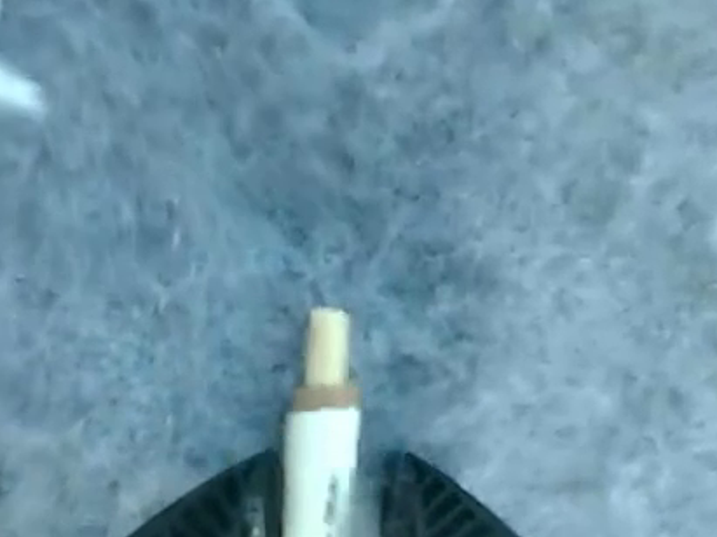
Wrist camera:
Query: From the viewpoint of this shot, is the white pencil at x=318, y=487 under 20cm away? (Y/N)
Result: Y
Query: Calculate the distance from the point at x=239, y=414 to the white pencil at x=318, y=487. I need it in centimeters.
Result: 1.7
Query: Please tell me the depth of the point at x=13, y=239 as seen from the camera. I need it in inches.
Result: 4.5
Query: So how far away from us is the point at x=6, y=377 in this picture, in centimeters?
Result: 11.8
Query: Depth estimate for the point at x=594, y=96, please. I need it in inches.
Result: 4.5
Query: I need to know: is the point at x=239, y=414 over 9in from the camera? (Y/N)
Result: N
